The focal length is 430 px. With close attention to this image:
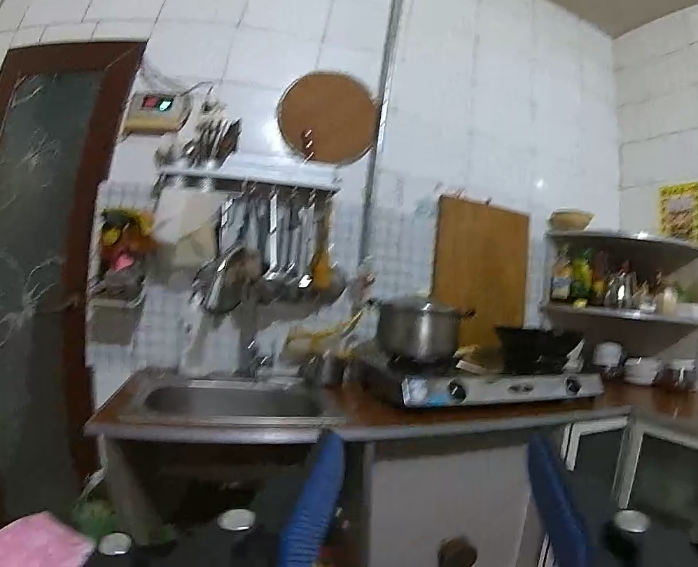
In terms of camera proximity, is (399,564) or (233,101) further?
(233,101)

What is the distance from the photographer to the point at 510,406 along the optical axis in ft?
3.553

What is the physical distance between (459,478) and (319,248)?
819 mm

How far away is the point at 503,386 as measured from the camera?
1.072 m

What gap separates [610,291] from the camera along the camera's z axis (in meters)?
1.480

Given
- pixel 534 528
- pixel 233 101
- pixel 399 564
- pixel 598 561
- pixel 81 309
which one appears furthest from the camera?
pixel 233 101

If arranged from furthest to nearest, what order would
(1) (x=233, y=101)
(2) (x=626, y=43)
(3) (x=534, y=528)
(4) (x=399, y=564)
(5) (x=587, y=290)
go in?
1. (2) (x=626, y=43)
2. (5) (x=587, y=290)
3. (1) (x=233, y=101)
4. (3) (x=534, y=528)
5. (4) (x=399, y=564)

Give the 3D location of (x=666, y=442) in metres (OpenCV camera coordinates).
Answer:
(0.946, 0.470, 0.980)

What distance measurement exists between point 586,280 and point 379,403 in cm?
105.3

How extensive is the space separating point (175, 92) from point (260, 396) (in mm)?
1049

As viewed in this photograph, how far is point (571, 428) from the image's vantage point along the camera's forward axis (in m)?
1.060

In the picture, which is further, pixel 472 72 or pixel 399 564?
pixel 472 72

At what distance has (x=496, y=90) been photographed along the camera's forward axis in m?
1.675

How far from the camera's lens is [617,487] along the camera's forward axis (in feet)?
3.639

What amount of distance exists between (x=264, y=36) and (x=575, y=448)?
5.735 ft

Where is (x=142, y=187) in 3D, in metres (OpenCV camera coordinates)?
(-0.692, -0.324, 1.297)

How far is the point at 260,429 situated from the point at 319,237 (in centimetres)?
73.3

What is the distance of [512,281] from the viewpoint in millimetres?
1647

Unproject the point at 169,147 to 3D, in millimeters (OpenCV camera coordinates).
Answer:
(-598, -448, 1286)

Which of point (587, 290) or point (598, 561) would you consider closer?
point (598, 561)

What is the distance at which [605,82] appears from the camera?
188.8 centimetres

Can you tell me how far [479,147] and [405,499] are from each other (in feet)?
4.390

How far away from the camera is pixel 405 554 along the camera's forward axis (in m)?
0.978
